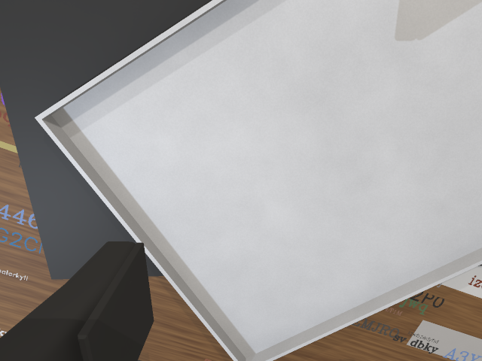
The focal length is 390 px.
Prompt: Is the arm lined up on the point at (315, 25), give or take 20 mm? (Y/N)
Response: N

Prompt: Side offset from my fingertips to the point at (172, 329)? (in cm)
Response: left 8.6 cm

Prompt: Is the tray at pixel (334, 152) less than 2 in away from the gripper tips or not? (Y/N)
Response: N

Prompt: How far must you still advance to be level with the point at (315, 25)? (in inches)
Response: 4.3 in

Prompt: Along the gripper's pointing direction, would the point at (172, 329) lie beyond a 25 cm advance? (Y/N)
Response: N

